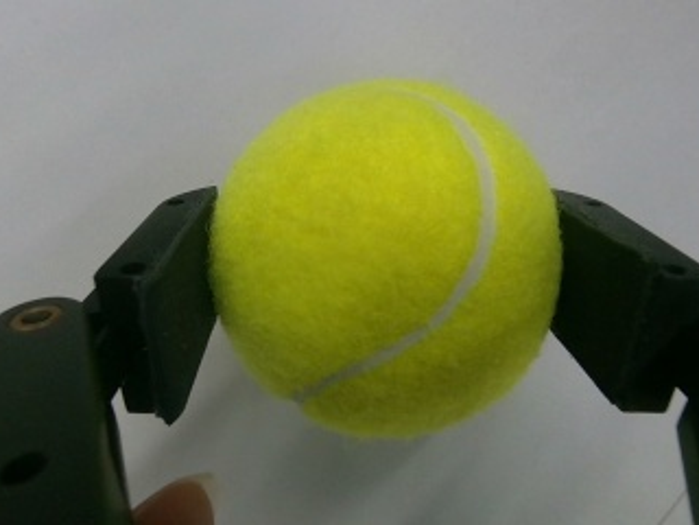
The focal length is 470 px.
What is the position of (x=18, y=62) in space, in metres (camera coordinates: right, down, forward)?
(-0.102, -0.062, 0.143)

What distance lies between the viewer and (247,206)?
0.292 feet

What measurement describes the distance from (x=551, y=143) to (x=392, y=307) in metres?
0.110

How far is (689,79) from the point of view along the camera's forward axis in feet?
0.557

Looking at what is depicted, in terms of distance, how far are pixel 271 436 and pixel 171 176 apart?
3.17 inches

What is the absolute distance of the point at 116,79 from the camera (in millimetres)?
145

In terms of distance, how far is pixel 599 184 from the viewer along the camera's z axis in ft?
0.512

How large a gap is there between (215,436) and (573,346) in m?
0.092

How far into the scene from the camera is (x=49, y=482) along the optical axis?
0.048m

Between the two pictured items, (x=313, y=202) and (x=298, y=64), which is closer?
(x=313, y=202)

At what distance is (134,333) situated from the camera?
0.248 feet

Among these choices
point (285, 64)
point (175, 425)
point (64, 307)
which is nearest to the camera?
point (64, 307)

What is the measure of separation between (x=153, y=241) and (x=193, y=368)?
1.01 inches

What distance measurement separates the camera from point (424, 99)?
0.089 m

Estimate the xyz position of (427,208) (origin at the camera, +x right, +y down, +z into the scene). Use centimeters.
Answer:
(1.3, -0.9, 7.8)

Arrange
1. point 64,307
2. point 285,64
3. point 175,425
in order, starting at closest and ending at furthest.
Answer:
point 64,307 < point 175,425 < point 285,64

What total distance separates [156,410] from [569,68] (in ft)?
0.545

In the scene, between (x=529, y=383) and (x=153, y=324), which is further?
(x=529, y=383)

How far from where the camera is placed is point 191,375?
91mm

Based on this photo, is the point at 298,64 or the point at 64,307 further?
the point at 298,64

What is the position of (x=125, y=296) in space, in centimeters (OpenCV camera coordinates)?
(-3.5, 0.5, 7.3)

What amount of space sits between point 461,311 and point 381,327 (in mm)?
14

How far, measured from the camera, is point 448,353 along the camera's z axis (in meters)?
0.080
